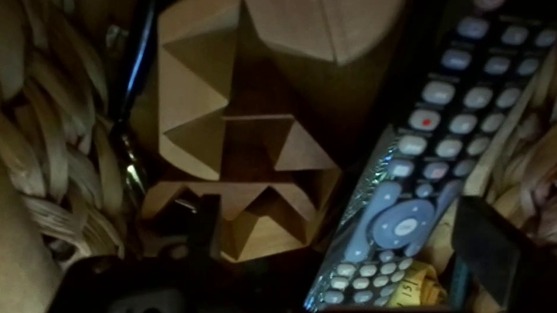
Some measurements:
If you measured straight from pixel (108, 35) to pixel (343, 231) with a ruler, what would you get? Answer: 4.6 inches.
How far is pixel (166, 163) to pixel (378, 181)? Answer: 3.5 inches.
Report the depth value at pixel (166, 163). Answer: 7.4 inches.
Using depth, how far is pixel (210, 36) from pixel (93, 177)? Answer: 2.6 inches.
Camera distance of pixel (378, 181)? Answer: 6.4 inches.
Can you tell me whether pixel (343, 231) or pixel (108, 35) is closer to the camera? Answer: Pixel (108, 35).
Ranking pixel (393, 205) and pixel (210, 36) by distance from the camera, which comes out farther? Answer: Pixel (393, 205).
